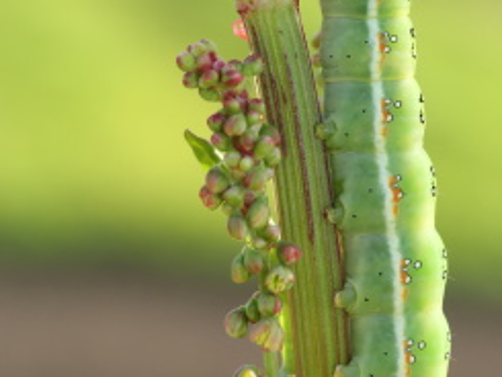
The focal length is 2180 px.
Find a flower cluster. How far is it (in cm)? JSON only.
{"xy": [242, 189], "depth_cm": 10.8}
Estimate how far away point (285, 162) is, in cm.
11.0
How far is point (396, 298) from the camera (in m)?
0.12
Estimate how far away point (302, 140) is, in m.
0.11
